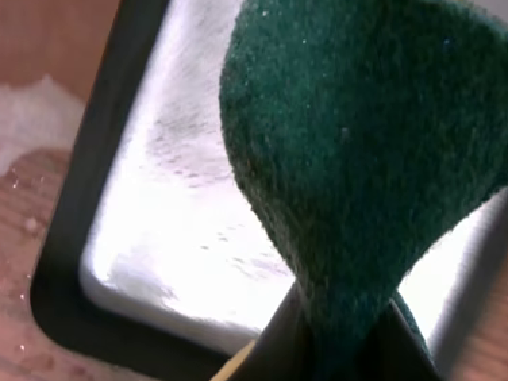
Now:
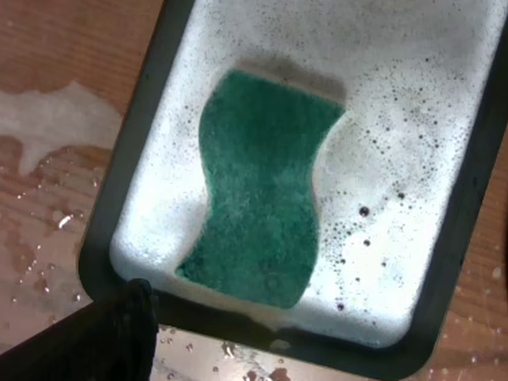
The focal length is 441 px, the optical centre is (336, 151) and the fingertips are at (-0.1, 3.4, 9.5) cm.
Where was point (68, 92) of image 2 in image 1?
[40, 89]
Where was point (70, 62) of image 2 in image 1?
[44, 55]
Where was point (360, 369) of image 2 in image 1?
out of view
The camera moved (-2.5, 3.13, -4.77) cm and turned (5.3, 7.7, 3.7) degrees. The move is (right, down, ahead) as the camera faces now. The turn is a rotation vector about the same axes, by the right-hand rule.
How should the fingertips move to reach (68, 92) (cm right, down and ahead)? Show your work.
Match in image 1: (40, 89)
Lens distortion: small
With the camera's turn undone = (40, 89) rotated by (-5.3, -7.7, -3.7) degrees = (-55, 149)
Shift in x = -55 - 68 = -123 px
Pixels from centre = -55 - 336 = -391 px
Depth = (focal length * move right - pixels from centre * move ahead) / shift = (441 * (-2.5) - (-391) * (-4.77)) / (-123) = (-1102.5 - 1865.07) / (-123) = -2967.57 / (-123) = 24.1 cm
Right of the camera ~ -14.9 cm
Down from the camera ~ -3.2 cm
From the fingertips = (right, down, depth) - fingertips = (-14.9, -3.2, 24.1) - (-0.1, 3.4, 9.5) = (-14.8, -6.6, 14.6) cm
If I closed now, would that point be between the fingertips? no
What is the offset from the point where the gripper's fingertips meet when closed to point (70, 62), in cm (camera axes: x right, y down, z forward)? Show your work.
Match in image 1: (44, 55)
Lens distortion: small
With the camera's turn undone = (44, 55) rotated by (-5.3, -7.7, -3.7) degrees = (-50, 112)
Shift in x = -50 - 70 = -120 px
Pixels from centre = -50 - 336 = -386 px
Depth = (focal length * move right - pixels from centre * move ahead) / shift = (441 * (-2.5) - (-386) * (-4.77)) / (-120) = (-1102.5 - 1841.22) / (-120) = -2943.72 / (-120) = 24.5 cm
Right of the camera ~ -15.0 cm
Down from the camera ~ -5.0 cm
From the fingertips = (right, down, depth) - fingertips = (-15.0, -5.0, 24.5) - (-0.1, 3.4, 9.5) = (-14.9, -8.4, 15.0) cm
If I closed now, would that point be between the fingertips? no
